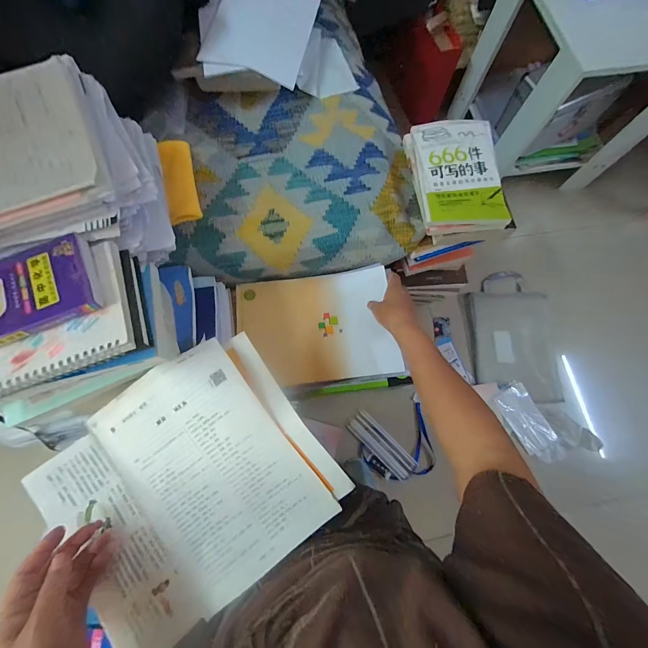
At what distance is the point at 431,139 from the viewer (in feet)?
1.74

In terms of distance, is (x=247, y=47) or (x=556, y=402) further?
(x=556, y=402)

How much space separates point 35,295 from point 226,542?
37.3 cm

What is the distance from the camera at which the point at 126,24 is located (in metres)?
0.51

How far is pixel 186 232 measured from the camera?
1.587ft

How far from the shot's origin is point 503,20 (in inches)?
32.24

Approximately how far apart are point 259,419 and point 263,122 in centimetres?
55.4

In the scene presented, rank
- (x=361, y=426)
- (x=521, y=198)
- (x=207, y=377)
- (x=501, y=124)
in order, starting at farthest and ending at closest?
(x=521, y=198) → (x=501, y=124) → (x=361, y=426) → (x=207, y=377)

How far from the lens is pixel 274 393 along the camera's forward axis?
15.05 inches

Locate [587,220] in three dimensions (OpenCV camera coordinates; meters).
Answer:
(0.955, -0.374, 1.059)

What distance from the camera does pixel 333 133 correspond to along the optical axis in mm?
559

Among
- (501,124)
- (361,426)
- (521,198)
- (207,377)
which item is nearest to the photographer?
(207,377)

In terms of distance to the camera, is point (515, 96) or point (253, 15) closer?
point (253, 15)

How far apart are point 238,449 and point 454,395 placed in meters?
0.28

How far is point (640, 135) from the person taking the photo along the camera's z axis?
84.4cm

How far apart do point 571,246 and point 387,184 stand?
0.99 metres

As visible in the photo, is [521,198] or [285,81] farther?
[521,198]

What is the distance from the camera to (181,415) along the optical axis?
0.38m

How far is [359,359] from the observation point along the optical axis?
0.54 m

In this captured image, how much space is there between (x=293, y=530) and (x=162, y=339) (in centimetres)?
30.1

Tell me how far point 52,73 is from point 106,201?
0.619ft

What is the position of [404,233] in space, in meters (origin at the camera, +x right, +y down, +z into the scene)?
(0.147, -0.164, 0.531)

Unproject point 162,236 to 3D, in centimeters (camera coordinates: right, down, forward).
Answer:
(-23.1, -12.6, 41.9)
